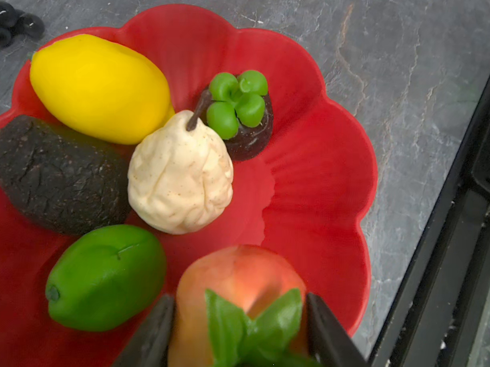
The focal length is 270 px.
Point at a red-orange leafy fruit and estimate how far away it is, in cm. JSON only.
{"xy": [234, 270], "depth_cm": 8.9}
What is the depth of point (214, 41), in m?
0.222
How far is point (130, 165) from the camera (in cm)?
16.2
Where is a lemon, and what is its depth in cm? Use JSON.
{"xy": [98, 89], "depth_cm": 15.9}
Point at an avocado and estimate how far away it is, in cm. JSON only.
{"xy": [54, 177], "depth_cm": 14.6}
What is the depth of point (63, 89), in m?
0.155
